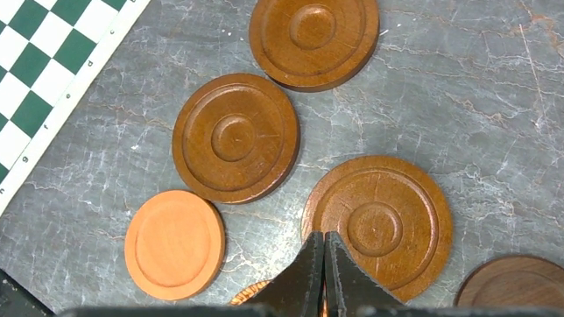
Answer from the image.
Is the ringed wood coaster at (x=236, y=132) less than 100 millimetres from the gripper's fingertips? No
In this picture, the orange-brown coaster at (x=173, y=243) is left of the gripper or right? Left
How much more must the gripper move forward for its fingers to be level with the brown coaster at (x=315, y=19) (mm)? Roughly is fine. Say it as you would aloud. Two hundred thirty millimetres
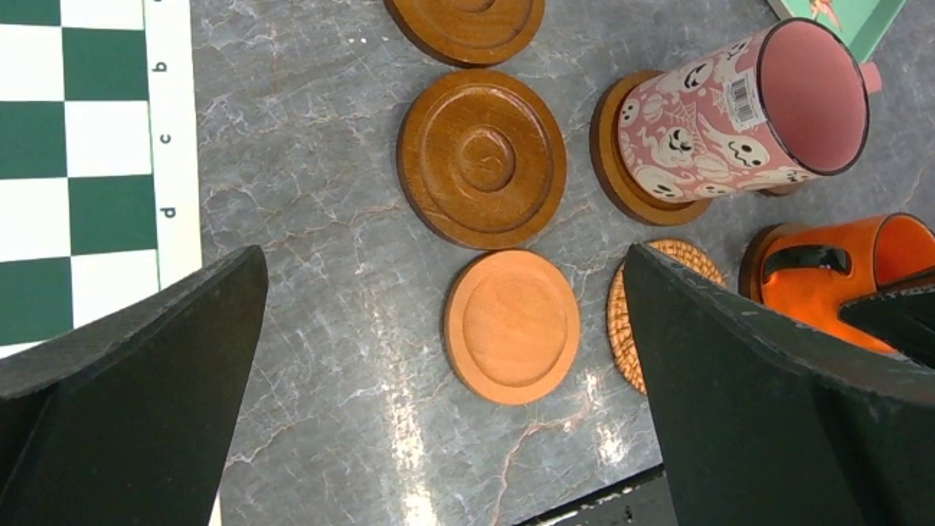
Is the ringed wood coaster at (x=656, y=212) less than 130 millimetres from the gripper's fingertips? No
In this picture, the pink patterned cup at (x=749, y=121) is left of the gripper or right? Right
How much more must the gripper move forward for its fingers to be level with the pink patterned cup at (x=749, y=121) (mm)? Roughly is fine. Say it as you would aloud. One hundred forty-four millimetres
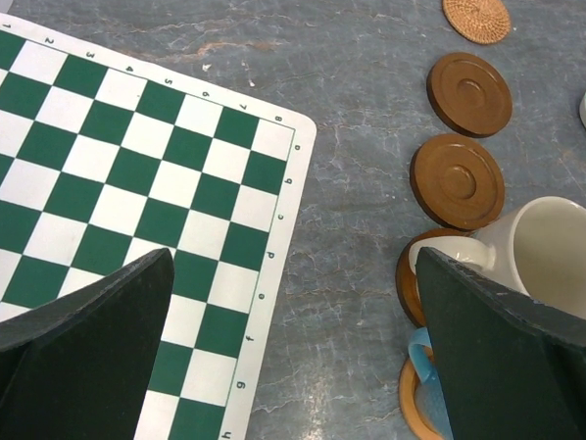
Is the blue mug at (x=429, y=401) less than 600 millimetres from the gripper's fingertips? Yes
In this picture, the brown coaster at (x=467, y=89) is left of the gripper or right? Right
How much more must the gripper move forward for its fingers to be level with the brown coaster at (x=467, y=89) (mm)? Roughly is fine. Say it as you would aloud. Three hundred forty-three millimetres
